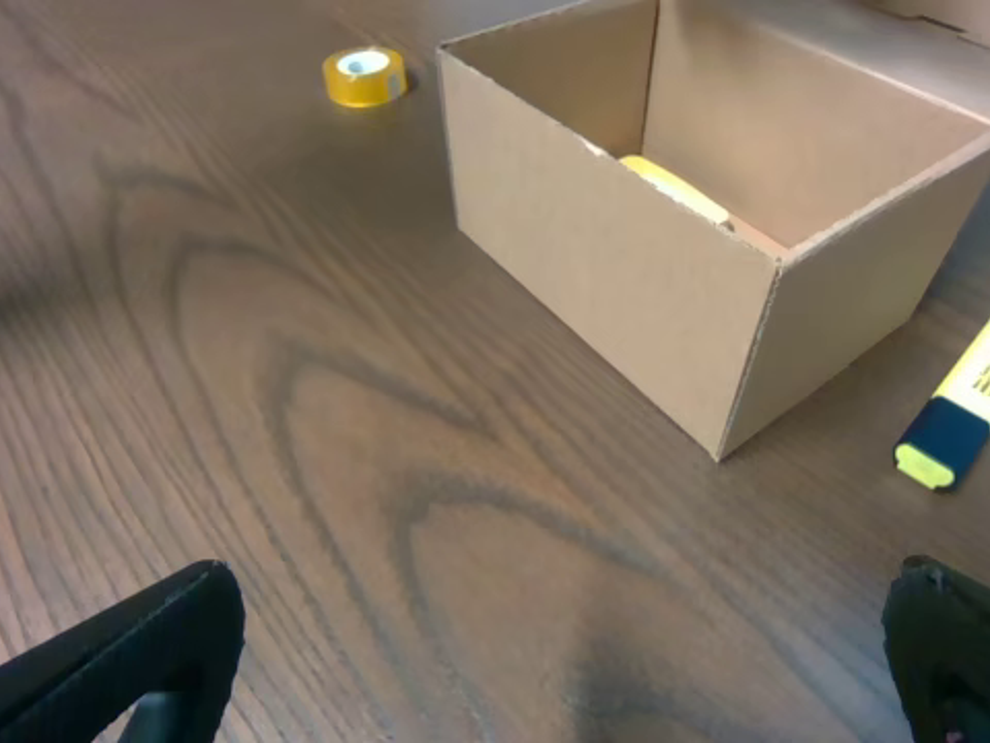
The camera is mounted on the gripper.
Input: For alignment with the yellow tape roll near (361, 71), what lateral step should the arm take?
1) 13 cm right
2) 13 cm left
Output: 2) 13 cm left
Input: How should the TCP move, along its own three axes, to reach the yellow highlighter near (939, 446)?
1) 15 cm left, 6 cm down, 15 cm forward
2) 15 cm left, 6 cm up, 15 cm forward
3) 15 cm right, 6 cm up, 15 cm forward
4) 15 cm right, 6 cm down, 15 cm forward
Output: 4) 15 cm right, 6 cm down, 15 cm forward
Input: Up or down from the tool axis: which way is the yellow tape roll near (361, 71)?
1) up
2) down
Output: 1) up
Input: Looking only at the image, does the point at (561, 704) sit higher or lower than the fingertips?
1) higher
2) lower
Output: 2) lower
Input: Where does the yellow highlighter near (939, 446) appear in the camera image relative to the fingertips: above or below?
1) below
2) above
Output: 2) above
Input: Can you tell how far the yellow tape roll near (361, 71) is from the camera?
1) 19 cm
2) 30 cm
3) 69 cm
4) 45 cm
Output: 4) 45 cm
